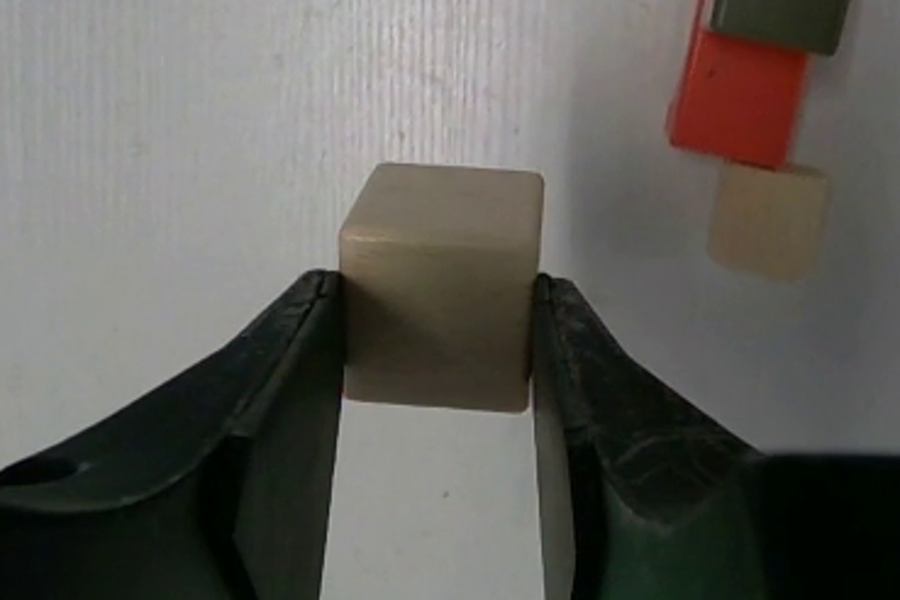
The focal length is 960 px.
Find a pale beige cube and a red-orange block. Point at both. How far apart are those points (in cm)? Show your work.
Pale beige cube: at (440, 242), depth ≈ 14.0 cm
Red-orange block: at (740, 91), depth ≈ 24.6 cm
Difference across the image ≈ 8.0 cm
Depth difference = 24.6 - 14.0 = 10.6 cm
Distance = sqrt(difference across the image^2 + depth difference^2) = sqrt(8.0^2 + 10.6^2) = 13.3 cm
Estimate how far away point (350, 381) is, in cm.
15.0
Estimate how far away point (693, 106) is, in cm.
24.8
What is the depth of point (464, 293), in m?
0.143
